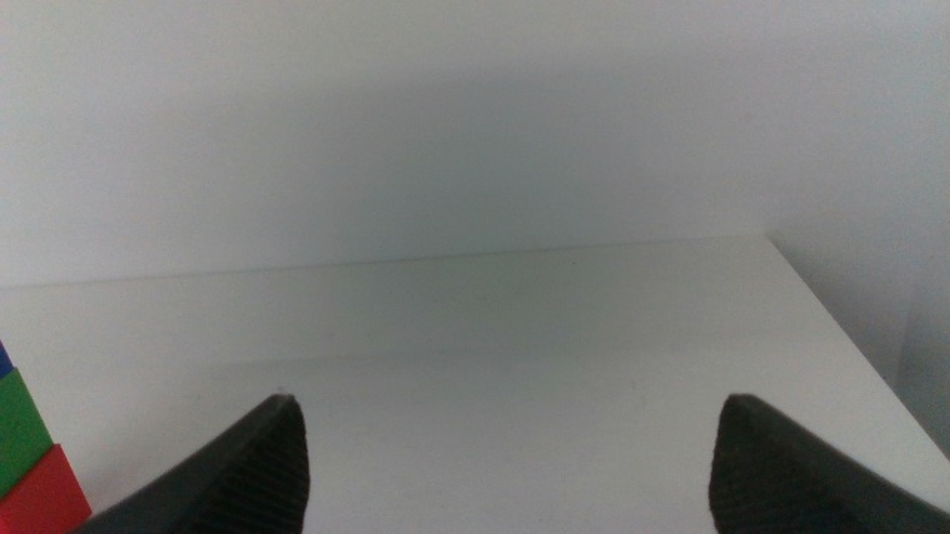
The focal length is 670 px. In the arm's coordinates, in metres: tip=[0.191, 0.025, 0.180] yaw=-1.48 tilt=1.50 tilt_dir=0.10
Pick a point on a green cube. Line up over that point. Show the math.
Green cube: pixel (23, 420)
Going straight down, the gripper lands: below the picture
Offset right in the picture ≈ -0.246 m
Offset up in the picture ≈ 0.181 m
Picture right, in the arm's axes = (cos(yaw), sin(yaw)) = (cos(-1.48), sin(-1.48)) = (0.091, -0.996)
Picture up, in the arm's axes = (-sin(yaw), cos(yaw)) = (0.996, 0.091)
Move = offset right × picture right + offset up × picture up = -0.246 × (0.091, -0.996) + 0.181 × (0.996, 0.091) = (0.158, 0.261) m
Target = tip + move = (0.191, 0.025) + (0.158, 0.261) = (0.349, 0.286) m
Distance to move = √(0.158² + 0.261²) = 0.305 m
Already lined up (within 0.02 m)? 0.305 ≥ 0.02, so no
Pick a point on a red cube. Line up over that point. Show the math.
Red cube: pixel (37, 494)
Going straight down, the gripper lands: below the picture
Offset right in the picture ≈ -0.244 m
Offset up in the picture ≈ 0.169 m
Picture right, in the arm's axes = (cos(yaw), sin(yaw)) = (cos(-1.48), sin(-1.48)) = (0.091, -0.996)
Picture up, in the arm's axes = (-sin(yaw), cos(yaw)) = (0.996, 0.091)
Move = offset right × picture right + offset up × picture up = -0.244 × (0.091, -0.996) + 0.169 × (0.996, 0.091) = (0.146, 0.258) m
Target = tip + move = (0.191, 0.025) + (0.146, 0.258) = (0.337, 0.283) m
Distance to move = √(0.146² + 0.258²) = 0.296 m
Already lined up (within 0.02 m)? 0.296 ≥ 0.02, so no
